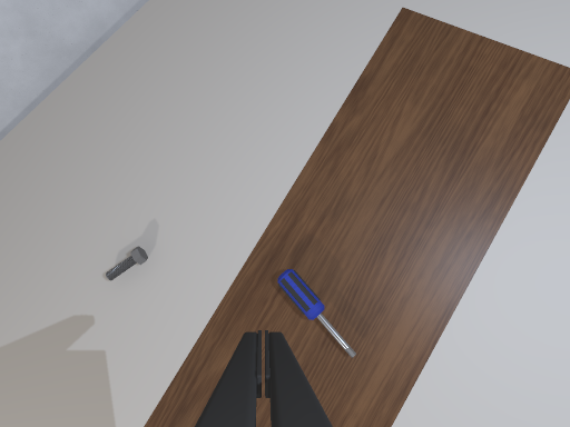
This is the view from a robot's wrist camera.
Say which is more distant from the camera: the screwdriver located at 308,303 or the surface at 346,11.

The surface at 346,11.

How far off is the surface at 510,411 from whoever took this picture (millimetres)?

Roughly 357 mm.

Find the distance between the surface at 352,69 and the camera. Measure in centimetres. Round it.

Roughly 44 cm.

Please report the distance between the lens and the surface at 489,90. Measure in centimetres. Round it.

Roughly 41 cm.

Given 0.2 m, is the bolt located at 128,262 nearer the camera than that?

Nope.

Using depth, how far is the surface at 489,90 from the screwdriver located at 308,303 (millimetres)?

Roughly 308 mm.

